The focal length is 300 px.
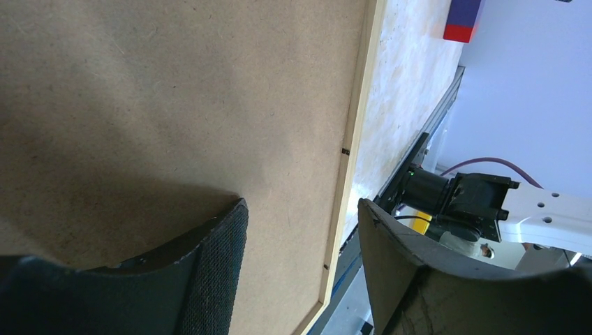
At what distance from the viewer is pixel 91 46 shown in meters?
0.078

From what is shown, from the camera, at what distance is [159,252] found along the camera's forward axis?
0.082m

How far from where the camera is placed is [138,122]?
9.6cm

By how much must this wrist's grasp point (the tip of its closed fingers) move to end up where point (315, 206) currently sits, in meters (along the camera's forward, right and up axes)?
(0.082, 0.011, -0.010)

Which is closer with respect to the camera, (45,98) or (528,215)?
(45,98)

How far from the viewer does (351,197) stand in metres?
0.317

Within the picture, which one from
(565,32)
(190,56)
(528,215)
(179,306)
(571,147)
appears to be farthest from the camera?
(571,147)

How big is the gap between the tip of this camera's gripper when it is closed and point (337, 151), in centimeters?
8.8

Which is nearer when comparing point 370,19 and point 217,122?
point 217,122

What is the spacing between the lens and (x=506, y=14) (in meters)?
0.514

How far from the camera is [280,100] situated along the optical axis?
5.84 inches

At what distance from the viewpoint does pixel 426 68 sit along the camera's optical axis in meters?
0.379

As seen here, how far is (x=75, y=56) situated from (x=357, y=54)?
161mm

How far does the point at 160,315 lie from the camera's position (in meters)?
0.060

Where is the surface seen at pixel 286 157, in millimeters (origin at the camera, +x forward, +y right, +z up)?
(171, -8, 6)

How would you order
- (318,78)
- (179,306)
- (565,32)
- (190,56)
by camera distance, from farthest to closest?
(565,32), (318,78), (190,56), (179,306)

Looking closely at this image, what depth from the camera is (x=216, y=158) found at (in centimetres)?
12.7

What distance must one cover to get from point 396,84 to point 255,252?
0.709 ft

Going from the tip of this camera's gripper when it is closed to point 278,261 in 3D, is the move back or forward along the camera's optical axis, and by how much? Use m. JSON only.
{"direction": "forward", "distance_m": 0.064}

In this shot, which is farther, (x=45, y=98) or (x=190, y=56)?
(x=190, y=56)

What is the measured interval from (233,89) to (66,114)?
0.057m

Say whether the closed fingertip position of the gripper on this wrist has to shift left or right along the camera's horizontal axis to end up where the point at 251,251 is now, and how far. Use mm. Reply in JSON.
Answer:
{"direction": "left", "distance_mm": 29}

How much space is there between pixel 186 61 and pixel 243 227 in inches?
3.06

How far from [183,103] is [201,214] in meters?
0.050

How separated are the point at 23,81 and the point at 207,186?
0.228 feet

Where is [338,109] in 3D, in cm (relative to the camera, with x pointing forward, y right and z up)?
(20.4, 2.5, 3.9)

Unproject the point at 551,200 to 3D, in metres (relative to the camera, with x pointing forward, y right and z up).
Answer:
(0.352, 0.296, -0.039)
